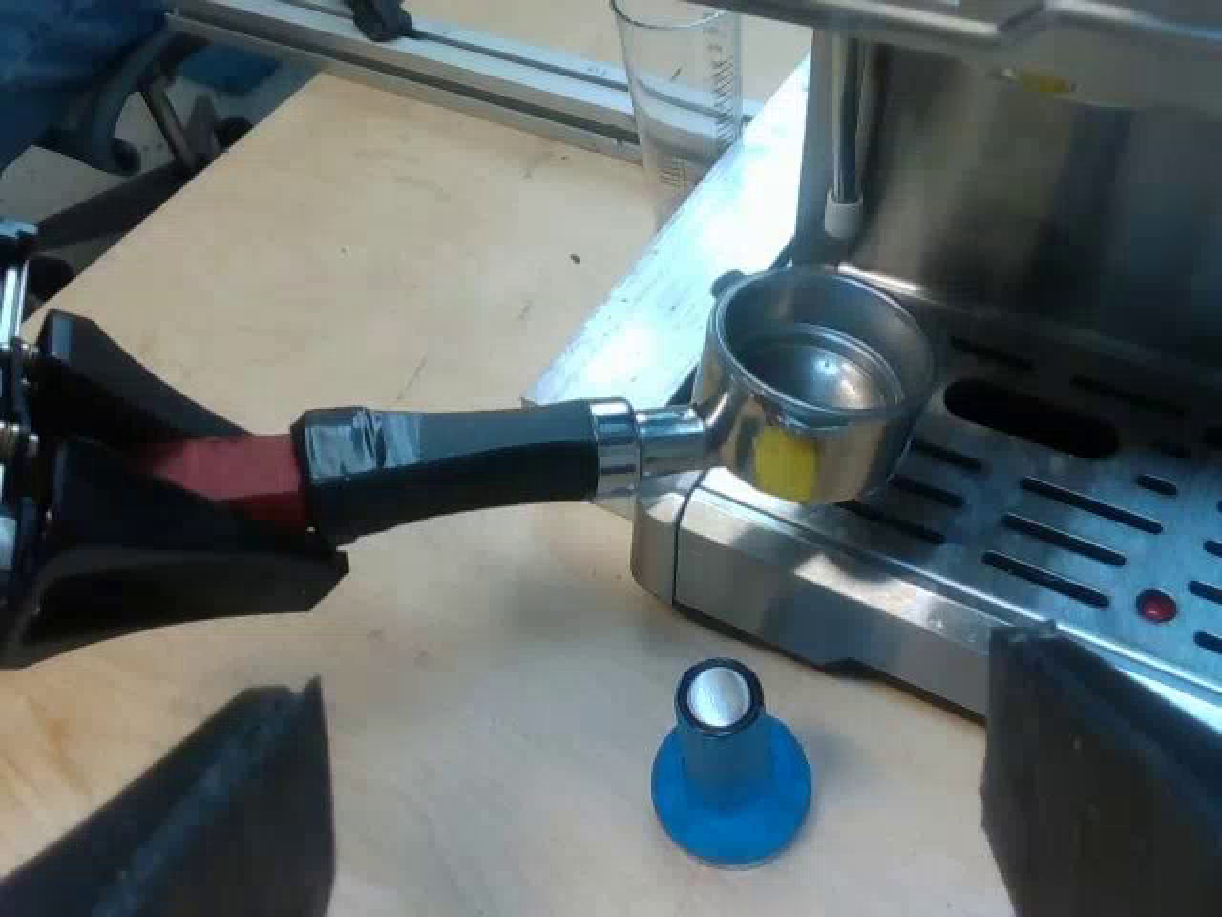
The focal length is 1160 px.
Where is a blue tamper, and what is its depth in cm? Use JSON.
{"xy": [730, 765], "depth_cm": 33.0}
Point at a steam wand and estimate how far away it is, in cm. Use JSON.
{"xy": [841, 134], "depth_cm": 38.2}
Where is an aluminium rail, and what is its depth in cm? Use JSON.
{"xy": [459, 77], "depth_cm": 60.7}
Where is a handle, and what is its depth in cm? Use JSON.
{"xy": [459, 459], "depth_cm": 28.1}
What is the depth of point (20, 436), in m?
0.26
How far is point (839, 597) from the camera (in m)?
0.36
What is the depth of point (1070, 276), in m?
0.38
